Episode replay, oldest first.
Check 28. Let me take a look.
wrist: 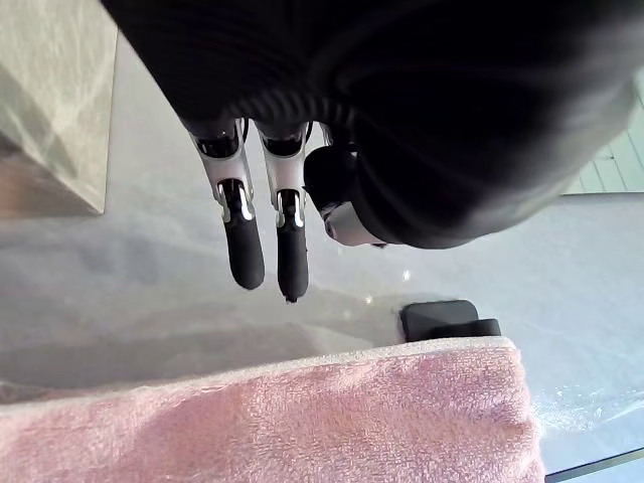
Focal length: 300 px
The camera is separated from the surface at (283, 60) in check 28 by 0.06 meters.
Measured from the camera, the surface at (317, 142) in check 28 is 0.26 meters away.
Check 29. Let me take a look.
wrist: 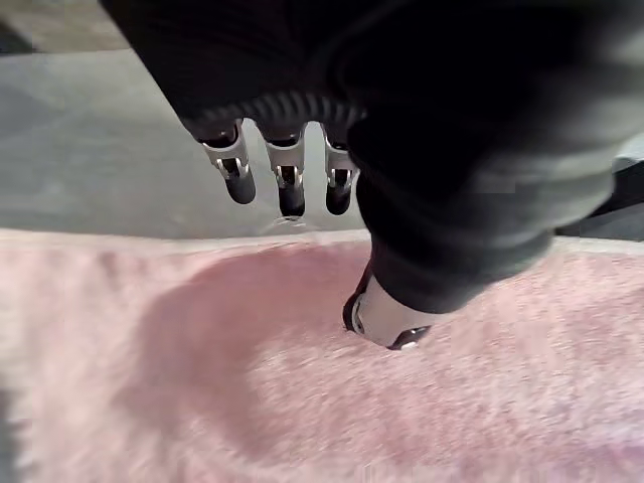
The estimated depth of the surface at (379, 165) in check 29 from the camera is 0.06 meters.
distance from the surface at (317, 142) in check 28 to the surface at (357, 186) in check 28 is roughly 0.19 meters
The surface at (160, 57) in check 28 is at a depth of 0.06 meters.
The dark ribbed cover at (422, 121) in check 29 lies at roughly 0.05 meters from the camera.
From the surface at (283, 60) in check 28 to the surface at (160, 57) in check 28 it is 0.03 meters.
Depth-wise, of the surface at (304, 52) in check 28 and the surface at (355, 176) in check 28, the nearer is the surface at (304, 52) in check 28.
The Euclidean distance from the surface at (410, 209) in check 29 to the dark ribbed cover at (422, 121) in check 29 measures 0.02 meters.
